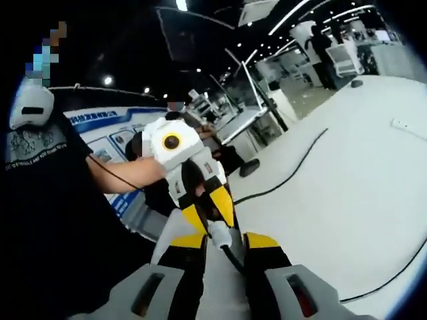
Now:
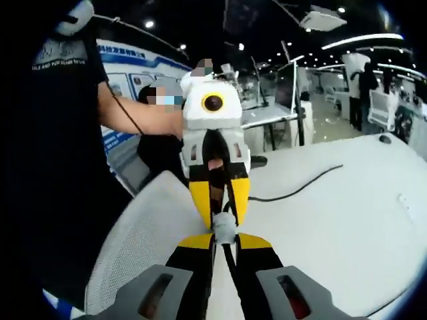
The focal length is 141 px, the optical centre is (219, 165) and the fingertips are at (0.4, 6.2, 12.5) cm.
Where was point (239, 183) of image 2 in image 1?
[216, 193]
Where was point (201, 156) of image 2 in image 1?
[183, 187]
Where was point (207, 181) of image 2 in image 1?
[193, 204]
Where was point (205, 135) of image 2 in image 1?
[181, 169]
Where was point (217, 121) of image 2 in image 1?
[182, 153]
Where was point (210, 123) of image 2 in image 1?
[178, 157]
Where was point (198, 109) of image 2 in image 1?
[163, 152]
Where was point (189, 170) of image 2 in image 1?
[178, 202]
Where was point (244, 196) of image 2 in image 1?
[225, 201]
